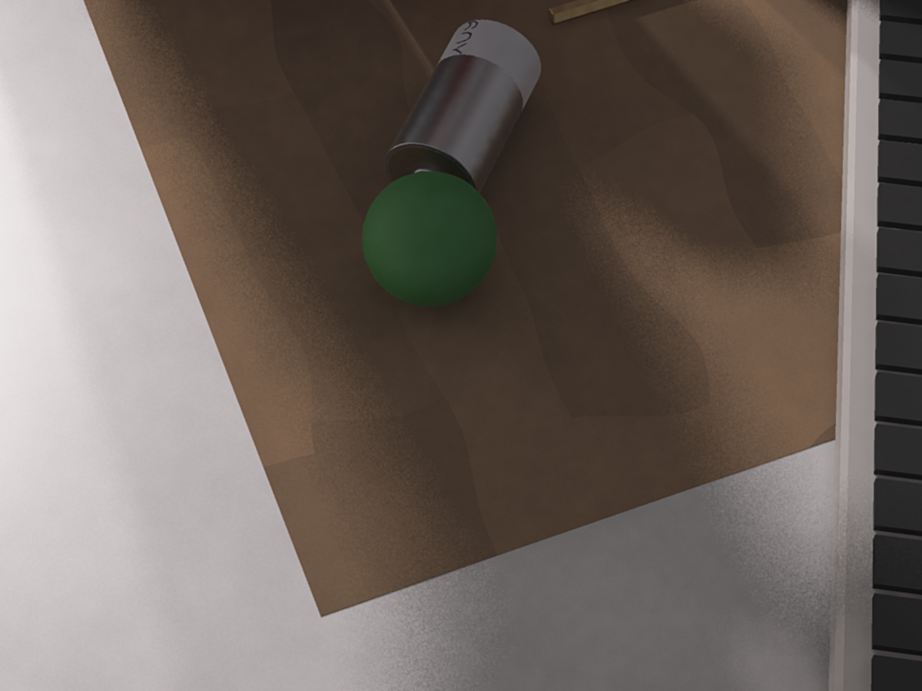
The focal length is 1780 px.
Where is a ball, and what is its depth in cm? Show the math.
Pixel: (429, 239)
Edges: (362, 238), (496, 238)
Apparent span = 496 - 362 = 134 px
True span ≈ 4.2 cm
Depth = focal length × true span / apparent span = 1780 × 4.2 / 134 = 55.8 cm
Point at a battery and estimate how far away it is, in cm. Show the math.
Pixel: (467, 105)
Edges: (423, 90), (509, 134)
Apparent span = √((509 - 423)² + (134 - 90)²) = 97 px
True span ≈ 3.2 cm
Depth = focal length × true span / apparent span = 1780 × 3.2 / 97 = 58.7 cm
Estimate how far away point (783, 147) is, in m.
0.618
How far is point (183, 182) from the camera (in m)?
0.606
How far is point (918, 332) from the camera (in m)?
0.552
